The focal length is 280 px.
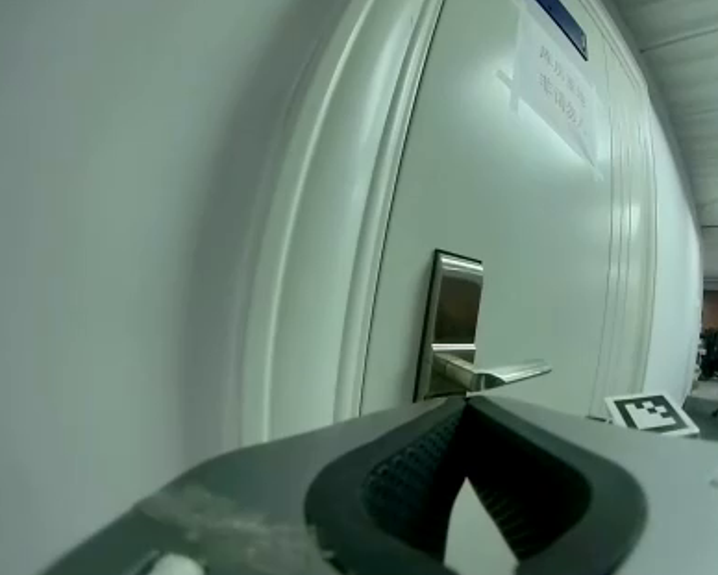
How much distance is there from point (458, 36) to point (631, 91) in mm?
880

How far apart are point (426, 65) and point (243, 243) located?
10.60 inches

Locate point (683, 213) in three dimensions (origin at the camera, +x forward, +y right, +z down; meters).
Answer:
(0.968, 2.052, -0.433)

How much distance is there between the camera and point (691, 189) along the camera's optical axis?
1181 millimetres

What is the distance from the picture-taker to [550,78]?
33.5 cm

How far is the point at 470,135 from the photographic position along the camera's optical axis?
0.942ft

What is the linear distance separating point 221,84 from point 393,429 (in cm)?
25.9

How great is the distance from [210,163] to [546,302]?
45.5cm

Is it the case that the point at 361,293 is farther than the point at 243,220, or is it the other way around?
the point at 361,293

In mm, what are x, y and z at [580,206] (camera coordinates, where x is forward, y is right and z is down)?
(393, 402, -148)

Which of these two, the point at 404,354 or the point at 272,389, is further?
the point at 404,354

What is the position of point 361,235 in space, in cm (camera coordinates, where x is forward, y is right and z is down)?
(25.0, 0.1, -4.6)

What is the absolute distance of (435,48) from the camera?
0.254m

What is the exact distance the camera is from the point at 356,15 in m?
0.192

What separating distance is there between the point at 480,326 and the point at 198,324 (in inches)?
11.35

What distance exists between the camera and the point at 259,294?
20.1cm

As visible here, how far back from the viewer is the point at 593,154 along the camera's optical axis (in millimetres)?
404

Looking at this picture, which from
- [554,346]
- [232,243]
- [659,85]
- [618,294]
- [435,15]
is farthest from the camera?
[659,85]

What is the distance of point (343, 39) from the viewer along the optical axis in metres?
0.194

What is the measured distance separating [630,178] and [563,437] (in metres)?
0.875

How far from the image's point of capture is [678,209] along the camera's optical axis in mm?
881

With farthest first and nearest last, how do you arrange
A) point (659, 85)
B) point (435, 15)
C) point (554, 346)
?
point (659, 85) > point (554, 346) > point (435, 15)
